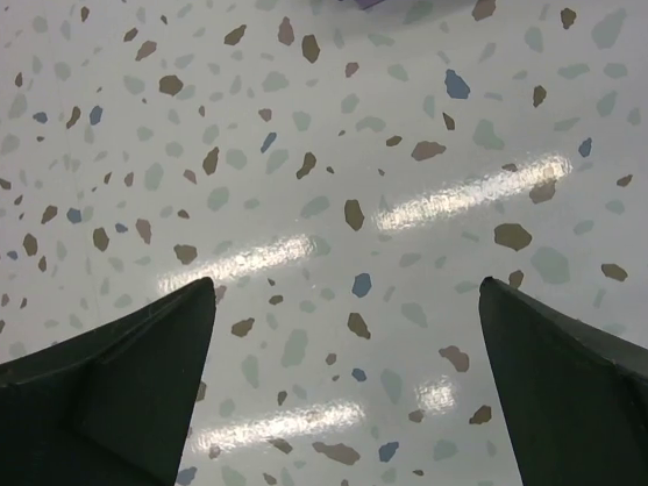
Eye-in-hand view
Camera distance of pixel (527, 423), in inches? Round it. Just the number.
4
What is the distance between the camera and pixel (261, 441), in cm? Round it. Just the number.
31
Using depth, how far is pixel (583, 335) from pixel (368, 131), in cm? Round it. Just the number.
22
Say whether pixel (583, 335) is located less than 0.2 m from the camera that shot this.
yes
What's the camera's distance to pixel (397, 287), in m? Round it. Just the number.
0.28
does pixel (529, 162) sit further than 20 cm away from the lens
yes
